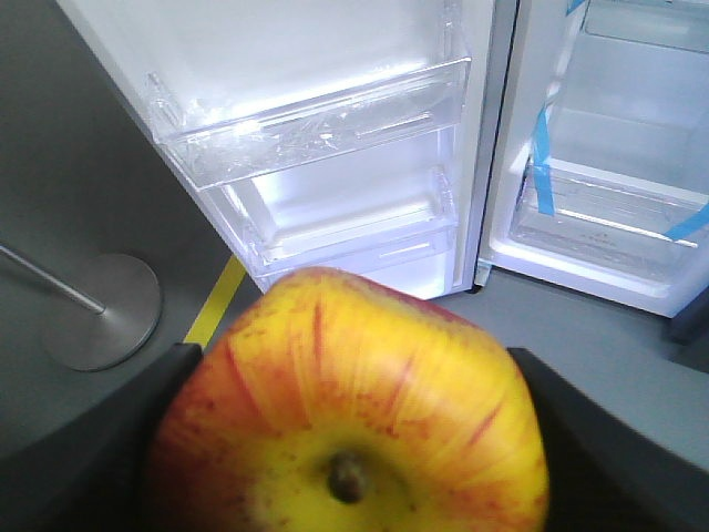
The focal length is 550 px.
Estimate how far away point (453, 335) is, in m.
0.094
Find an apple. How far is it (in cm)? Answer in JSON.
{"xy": [349, 388], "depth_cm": 8.5}
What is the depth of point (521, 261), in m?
1.061
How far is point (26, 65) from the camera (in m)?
1.665
